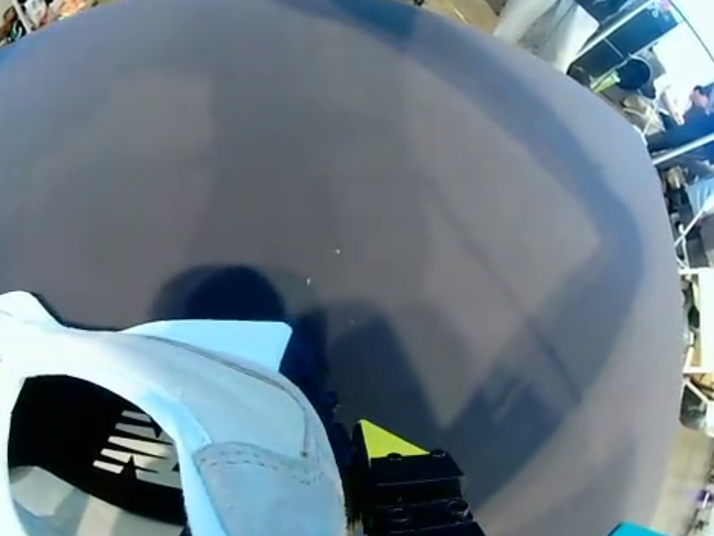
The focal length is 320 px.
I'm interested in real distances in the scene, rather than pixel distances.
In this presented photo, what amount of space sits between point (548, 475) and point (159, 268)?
1.040ft

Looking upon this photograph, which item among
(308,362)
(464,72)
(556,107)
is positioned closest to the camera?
(308,362)

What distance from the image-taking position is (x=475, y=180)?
21.6 cm

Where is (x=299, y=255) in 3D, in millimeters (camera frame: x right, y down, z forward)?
(-30, -7, 167)

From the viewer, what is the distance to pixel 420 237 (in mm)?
191

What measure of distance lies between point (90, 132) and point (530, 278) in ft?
1.06

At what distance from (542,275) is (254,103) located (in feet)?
0.78

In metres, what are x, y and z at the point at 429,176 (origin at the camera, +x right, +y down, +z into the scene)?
(0.048, -0.061, 0.204)

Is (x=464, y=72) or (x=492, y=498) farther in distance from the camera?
(x=464, y=72)

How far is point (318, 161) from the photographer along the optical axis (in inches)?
7.17

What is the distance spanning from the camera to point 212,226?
0.16 m

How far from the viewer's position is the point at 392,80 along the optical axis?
215 millimetres

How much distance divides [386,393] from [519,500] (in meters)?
0.16

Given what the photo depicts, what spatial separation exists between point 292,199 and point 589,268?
266 millimetres

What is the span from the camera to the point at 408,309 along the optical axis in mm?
180

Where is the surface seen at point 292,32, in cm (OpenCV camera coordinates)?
(-4.6, -18.7, 20.1)

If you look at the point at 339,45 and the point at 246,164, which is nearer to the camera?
the point at 246,164

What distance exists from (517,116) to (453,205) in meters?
0.14

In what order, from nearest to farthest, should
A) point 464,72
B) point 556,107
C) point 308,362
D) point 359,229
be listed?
point 308,362 → point 359,229 → point 464,72 → point 556,107

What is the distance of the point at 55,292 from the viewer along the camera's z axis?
0.397 ft

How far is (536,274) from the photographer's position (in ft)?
0.71

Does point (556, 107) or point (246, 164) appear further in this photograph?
point (556, 107)

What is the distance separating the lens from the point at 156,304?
0.459 ft
